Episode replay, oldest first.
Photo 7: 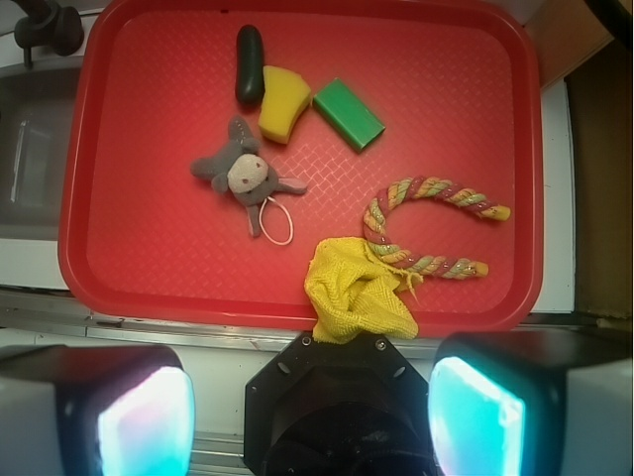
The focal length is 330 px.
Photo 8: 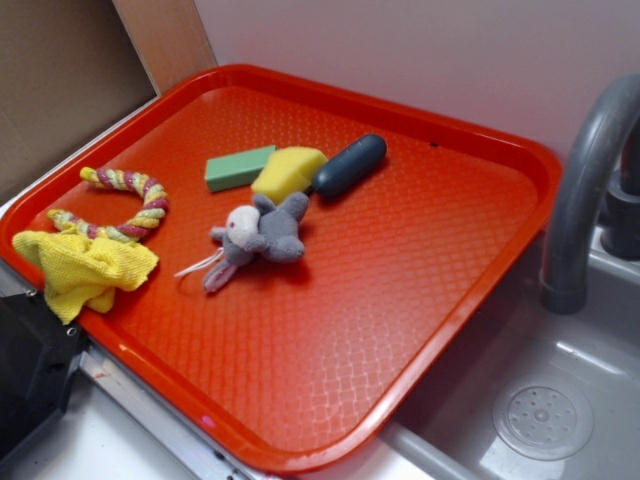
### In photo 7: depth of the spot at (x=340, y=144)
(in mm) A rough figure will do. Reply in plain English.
Around 284 millimeters.

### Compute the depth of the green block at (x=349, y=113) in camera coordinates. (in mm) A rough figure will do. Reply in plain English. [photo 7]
Roughly 271 millimeters.

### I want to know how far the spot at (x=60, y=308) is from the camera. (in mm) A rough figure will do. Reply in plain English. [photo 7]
Roughly 284 millimeters from the viewpoint.

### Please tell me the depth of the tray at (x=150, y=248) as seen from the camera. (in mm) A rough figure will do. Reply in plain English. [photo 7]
The tray at (x=150, y=248) sits about 283 millimeters away.

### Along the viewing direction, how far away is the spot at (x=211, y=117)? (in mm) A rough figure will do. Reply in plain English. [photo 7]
288 millimeters or so.

